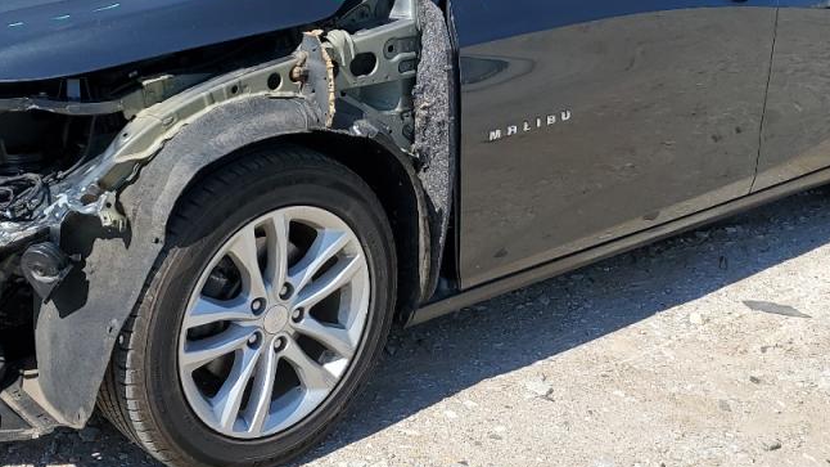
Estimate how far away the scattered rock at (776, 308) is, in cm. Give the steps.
Edges: (742, 302), (807, 315)
Physical span ≈ 21.9 cm
Span in the image = sqrt((807 - 742)^2 + (315 - 302)^2) = 66 px
Focal length ≈ 1380 px
Distance = focal length * physical span / span in the image = 1380 * 21.9 / 66 = 457.9 cm
